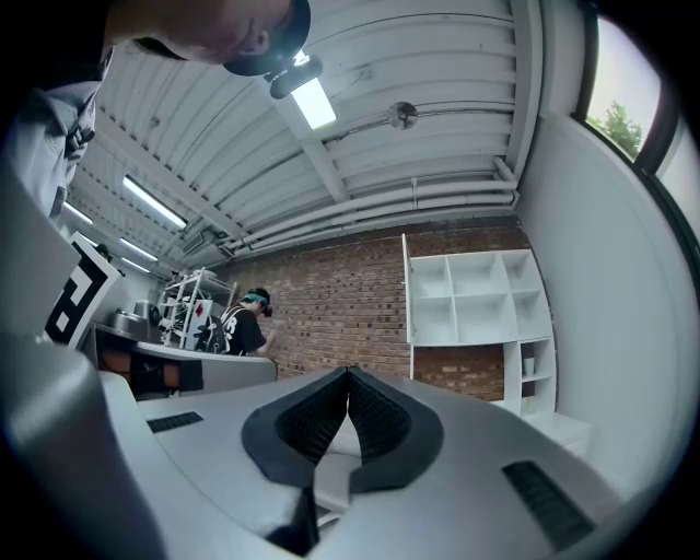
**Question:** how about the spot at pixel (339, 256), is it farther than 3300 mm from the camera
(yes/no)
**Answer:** No

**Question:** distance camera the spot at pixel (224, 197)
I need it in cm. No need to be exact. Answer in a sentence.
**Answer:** The camera sees the spot at pixel (224, 197) at a depth of 185 cm.

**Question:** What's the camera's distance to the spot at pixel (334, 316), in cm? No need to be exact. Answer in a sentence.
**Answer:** The spot at pixel (334, 316) appears at a camera distance of 162 cm.

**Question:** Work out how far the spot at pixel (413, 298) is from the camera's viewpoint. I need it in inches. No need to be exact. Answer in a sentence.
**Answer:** In this image, the depth of the spot at pixel (413, 298) is roughly 44 in.

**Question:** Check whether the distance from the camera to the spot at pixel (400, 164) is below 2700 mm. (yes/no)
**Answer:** Yes

